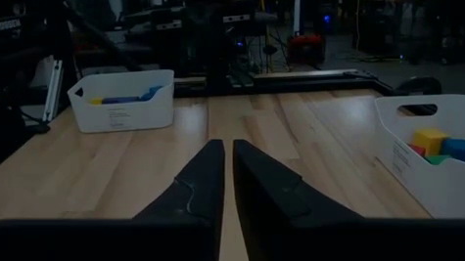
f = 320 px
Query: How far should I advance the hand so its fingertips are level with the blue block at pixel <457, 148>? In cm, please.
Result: Approximately 25.9cm.
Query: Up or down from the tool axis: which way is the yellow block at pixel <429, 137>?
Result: Down.
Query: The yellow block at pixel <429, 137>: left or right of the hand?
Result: Right.
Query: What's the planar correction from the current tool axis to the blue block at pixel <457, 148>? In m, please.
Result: Right by 0.318m / down by 0.144m.
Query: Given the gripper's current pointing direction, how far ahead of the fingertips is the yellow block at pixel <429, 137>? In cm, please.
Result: Approximately 28.4cm.
